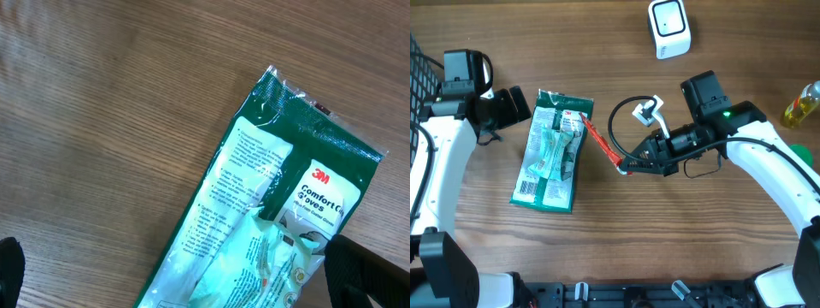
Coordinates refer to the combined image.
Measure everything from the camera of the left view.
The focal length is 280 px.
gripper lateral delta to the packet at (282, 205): 9cm to the right
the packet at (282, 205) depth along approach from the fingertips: 12cm
